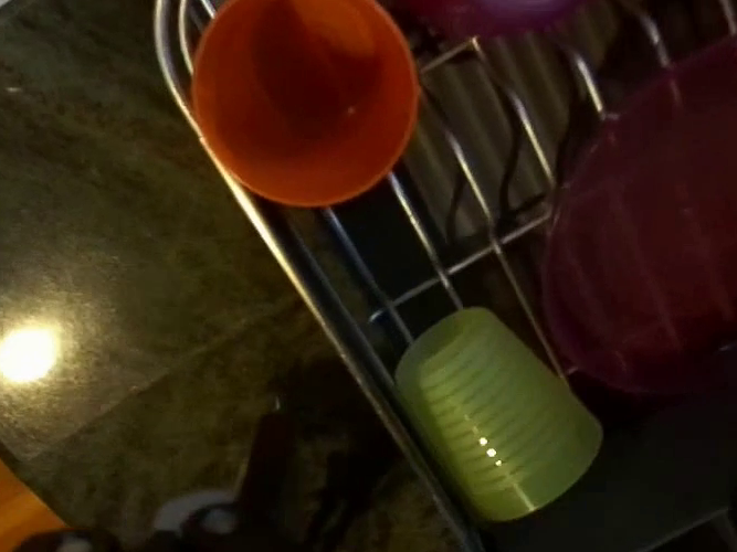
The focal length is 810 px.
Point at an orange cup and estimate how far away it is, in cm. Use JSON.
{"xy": [305, 91], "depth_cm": 34.2}
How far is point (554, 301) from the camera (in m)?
0.41
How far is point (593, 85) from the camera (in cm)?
35.2
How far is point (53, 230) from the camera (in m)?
0.42
